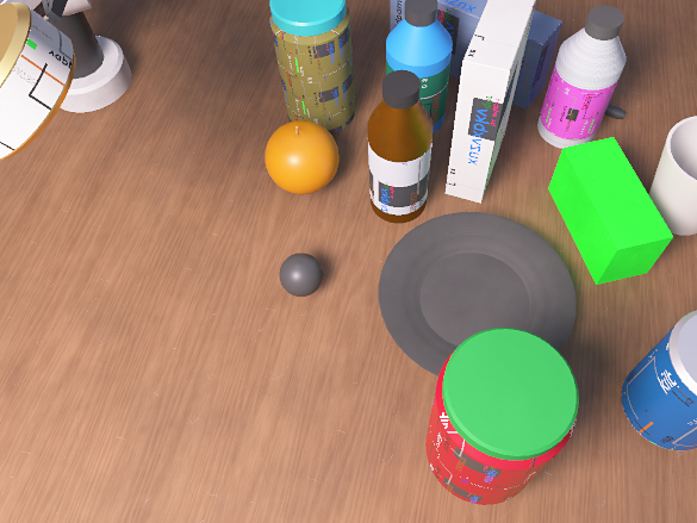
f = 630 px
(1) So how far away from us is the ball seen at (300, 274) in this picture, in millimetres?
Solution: 549
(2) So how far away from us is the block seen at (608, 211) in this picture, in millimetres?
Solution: 536
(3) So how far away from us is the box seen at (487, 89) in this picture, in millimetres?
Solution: 496
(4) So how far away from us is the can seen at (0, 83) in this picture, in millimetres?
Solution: 306
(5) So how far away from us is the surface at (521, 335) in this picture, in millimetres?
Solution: 390
